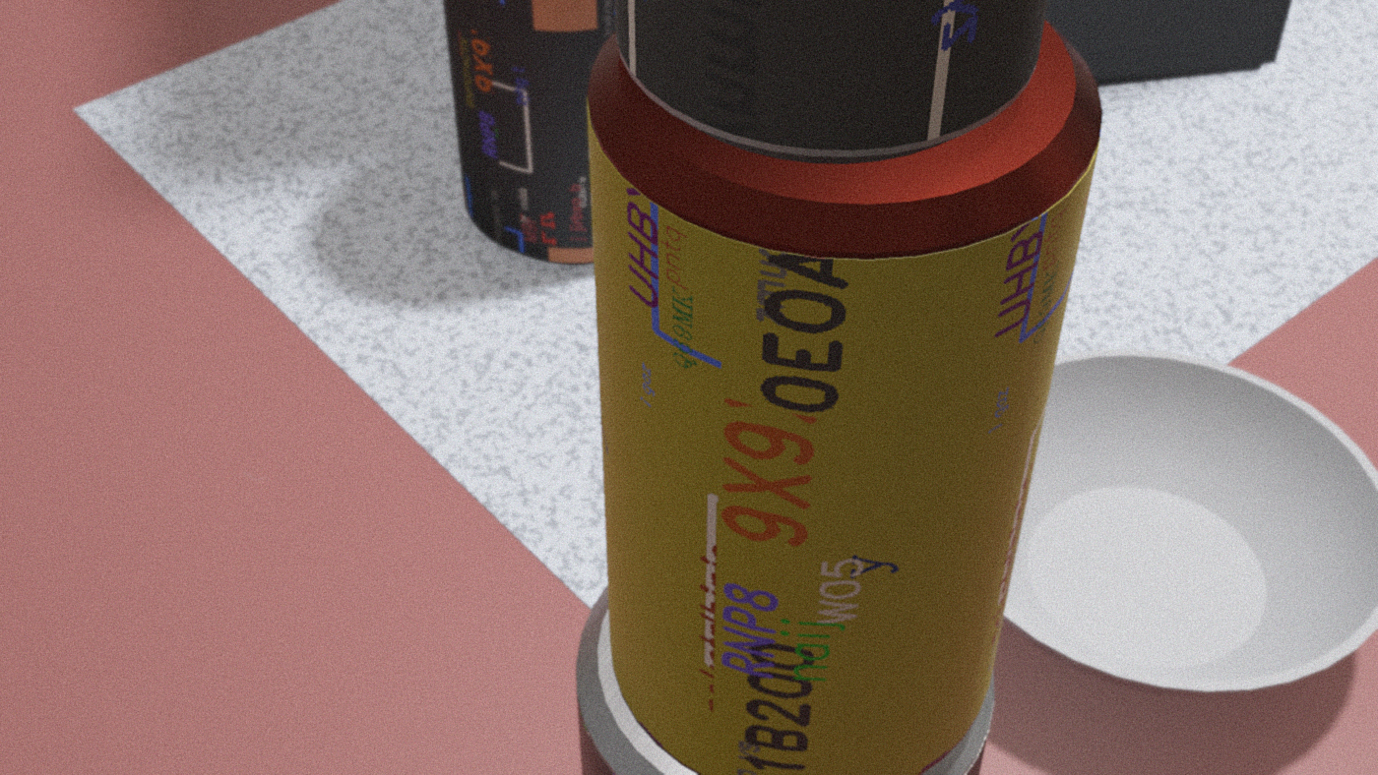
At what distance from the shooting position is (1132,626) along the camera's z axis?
0.49 m

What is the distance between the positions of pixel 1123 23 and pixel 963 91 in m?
0.50

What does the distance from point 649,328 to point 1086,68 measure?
0.07m

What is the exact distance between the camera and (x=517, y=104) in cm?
56.0

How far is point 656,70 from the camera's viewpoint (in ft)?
0.68

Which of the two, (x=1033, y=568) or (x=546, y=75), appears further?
(x=546, y=75)

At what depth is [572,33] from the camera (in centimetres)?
53.9

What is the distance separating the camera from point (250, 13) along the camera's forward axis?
727 millimetres

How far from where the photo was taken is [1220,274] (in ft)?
1.99

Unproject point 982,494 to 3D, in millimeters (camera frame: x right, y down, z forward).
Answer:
(40, 15, 242)

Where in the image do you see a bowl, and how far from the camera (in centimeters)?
(1192, 529), 51.7 centimeters

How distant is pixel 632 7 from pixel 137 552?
1.174 ft

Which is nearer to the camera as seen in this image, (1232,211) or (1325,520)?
(1325,520)

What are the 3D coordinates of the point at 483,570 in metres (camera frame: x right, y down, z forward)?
(-0.060, 0.053, 0.511)

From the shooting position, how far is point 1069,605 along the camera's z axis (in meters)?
0.50

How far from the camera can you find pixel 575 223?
590 mm

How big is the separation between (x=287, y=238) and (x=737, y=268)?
438 millimetres

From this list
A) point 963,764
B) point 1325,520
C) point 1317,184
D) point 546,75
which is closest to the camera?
point 963,764
